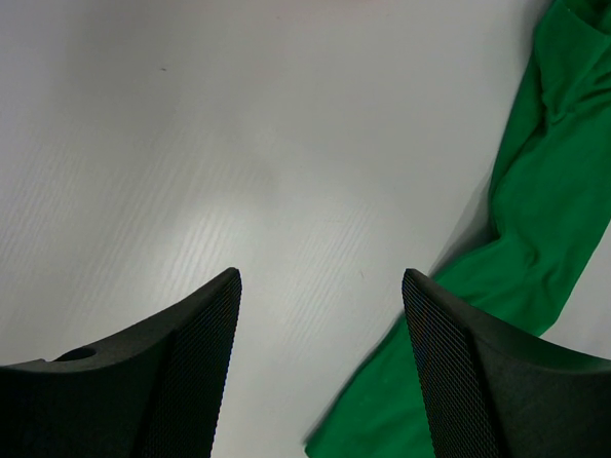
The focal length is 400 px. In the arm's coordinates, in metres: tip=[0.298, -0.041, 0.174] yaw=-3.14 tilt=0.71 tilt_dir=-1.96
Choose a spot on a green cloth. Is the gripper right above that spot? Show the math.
Green cloth: pixel (580, 127)
Spot straight below the gripper: (253, 204)
Error right in the image ≈ 0.282 m
Error up in the image ≈ 0.060 m
Image right, in the arm's axes = (cos(yaw), sin(yaw)) = (cos(-3.14), sin(-3.14)) = (-1.000, -0.002)
Image up, in the arm's axes = (-sin(yaw), cos(yaw)) = (0.002, -1.000)
Move = error right × image right + error up × image up = 0.282 × (-1.000, -0.002) + 0.060 × (0.002, -1.000) = (-0.282, -0.061) m
Goal = tip + move = (0.298, -0.041) + (-0.282, -0.061) = (0.016, -0.102) m
Distance to move = √((-0.282)² + (-0.061)²) = 0.289 m
Lined up (within 0.02 m)? 0.289 ≥ 0.02, so no
